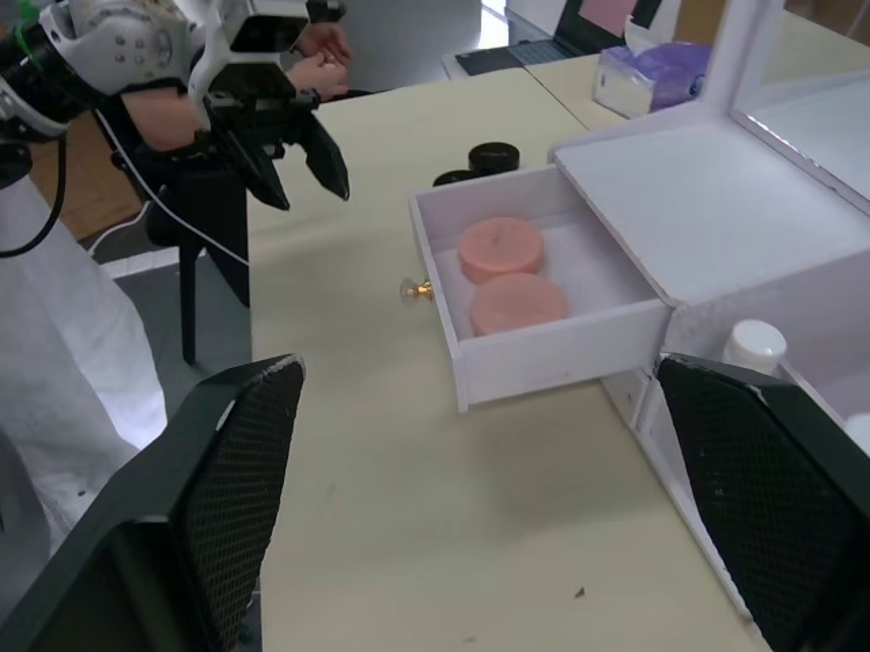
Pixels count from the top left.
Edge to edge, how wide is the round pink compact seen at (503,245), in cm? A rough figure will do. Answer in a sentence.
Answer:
The round pink compact seen at (503,245) is approximately 5 centimetres in width.
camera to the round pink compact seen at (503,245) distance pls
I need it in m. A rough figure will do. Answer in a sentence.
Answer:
In this image, the depth of the round pink compact seen at (503,245) is roughly 0.34 metres.
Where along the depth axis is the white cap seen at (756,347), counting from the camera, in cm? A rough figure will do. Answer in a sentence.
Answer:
In camera coordinates, the white cap seen at (756,347) has a depth of 23 centimetres.
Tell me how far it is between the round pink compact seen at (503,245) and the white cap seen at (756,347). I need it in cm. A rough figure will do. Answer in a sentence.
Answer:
A straight line from the round pink compact seen at (503,245) to the white cap seen at (756,347) would be 15 centimetres long.
